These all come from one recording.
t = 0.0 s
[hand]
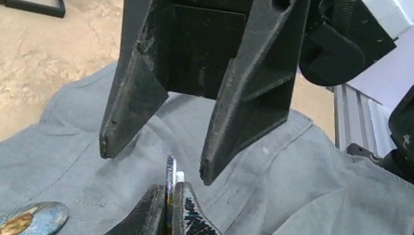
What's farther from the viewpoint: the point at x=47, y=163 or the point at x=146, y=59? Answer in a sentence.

From the camera's viewpoint, the farther of the point at x=47, y=163 and the point at x=146, y=59 is the point at x=47, y=163.

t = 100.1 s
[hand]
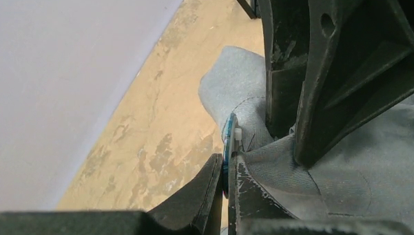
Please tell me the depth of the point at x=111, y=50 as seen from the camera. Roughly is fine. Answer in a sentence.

The camera sees the point at x=111, y=50 at a depth of 62 cm.

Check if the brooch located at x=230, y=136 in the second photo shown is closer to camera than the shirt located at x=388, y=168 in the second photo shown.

Yes

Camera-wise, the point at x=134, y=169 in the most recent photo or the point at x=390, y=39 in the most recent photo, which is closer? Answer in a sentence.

Between the point at x=134, y=169 in the most recent photo and the point at x=390, y=39 in the most recent photo, the one that comes first in depth is the point at x=390, y=39 in the most recent photo.

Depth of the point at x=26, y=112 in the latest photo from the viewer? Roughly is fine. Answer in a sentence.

The depth of the point at x=26, y=112 in the latest photo is 54 cm.

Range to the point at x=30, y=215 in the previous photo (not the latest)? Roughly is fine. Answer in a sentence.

From where the picture was taken, the point at x=30, y=215 in the previous photo (not the latest) is about 27 cm away.

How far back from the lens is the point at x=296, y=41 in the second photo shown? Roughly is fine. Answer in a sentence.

The distance from the camera to the point at x=296, y=41 in the second photo shown comes out to 16 cm.

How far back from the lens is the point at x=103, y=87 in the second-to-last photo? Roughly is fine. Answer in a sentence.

The distance between the lens and the point at x=103, y=87 in the second-to-last photo is 39 cm.

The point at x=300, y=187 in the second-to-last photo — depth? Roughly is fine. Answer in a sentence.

The point at x=300, y=187 in the second-to-last photo has a depth from the camera of 43 cm.

